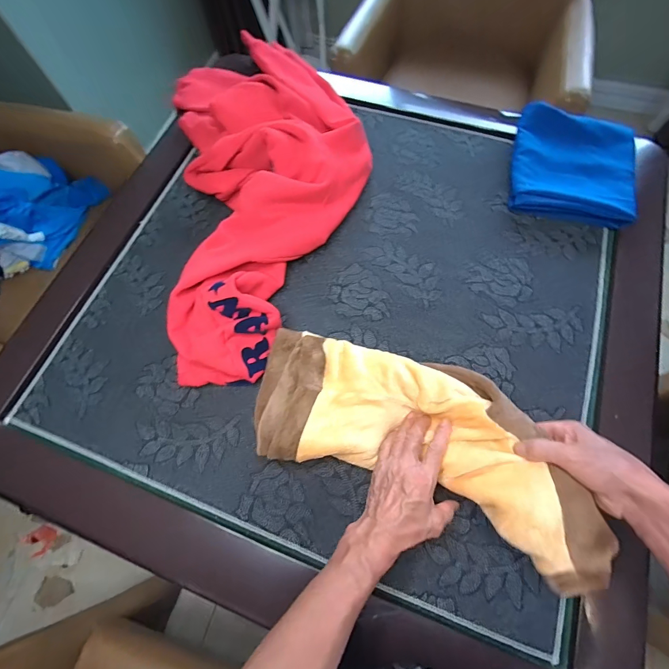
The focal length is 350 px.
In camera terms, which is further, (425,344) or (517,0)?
(517,0)

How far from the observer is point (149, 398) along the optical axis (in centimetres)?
51.6

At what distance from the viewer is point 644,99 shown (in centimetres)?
147.4

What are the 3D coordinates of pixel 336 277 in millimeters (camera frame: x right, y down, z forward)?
(3, -93, 581)

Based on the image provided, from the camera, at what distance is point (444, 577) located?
0.425 metres

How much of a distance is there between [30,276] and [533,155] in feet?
3.914

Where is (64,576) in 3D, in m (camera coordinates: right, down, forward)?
(-0.781, 0.698, 1.020)

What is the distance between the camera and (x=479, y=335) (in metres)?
0.540

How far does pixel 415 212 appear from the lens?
0.616 meters

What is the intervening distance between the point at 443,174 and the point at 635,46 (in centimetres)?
148.1

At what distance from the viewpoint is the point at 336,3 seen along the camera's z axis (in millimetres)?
1267

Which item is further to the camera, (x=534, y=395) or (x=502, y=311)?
(x=502, y=311)

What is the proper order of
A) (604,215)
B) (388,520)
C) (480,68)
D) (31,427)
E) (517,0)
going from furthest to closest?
(480,68) → (517,0) → (604,215) → (31,427) → (388,520)

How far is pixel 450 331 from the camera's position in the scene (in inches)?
21.40

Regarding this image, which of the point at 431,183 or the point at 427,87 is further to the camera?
the point at 427,87

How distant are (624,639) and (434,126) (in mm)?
804

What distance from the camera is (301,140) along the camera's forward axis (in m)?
0.540

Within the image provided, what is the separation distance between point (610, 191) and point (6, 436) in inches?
38.55

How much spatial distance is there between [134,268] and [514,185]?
2.154 ft

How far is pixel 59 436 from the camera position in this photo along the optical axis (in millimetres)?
493

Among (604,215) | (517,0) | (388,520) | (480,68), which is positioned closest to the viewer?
(388,520)

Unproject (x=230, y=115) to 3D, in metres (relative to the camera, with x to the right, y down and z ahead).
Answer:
(-0.172, -0.360, 0.581)

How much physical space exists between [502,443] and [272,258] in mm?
399
